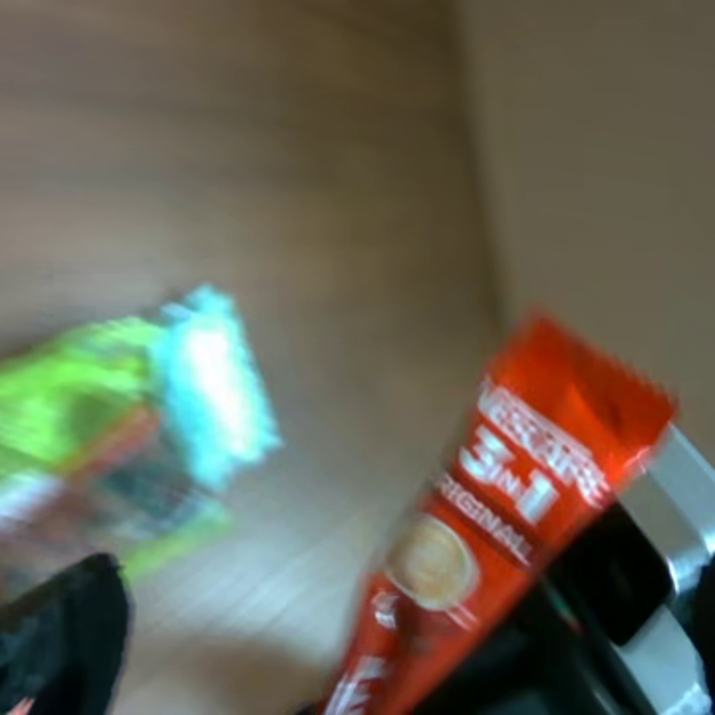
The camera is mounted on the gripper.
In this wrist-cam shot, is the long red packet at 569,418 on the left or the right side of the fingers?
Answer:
right
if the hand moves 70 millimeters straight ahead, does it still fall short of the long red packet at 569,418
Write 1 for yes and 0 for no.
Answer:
0
